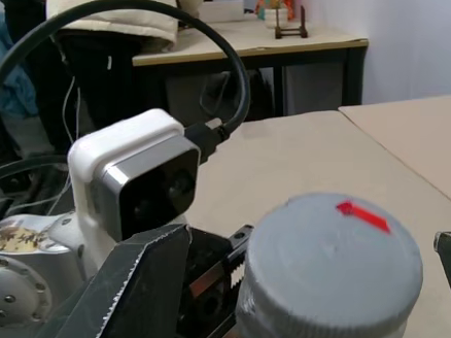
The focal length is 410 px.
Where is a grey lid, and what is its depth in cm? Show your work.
Pixel: (333, 277)
Edges: (246, 269), (421, 269)
Apparent size = 421 - 246 = 175 px
Physical size ≈ 4.9 cm
Depth = focal length · physical size / apparent size = 410 · 4.9 / 175 = 11.5 cm
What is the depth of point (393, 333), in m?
0.109
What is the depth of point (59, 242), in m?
0.215
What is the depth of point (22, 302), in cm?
21.5
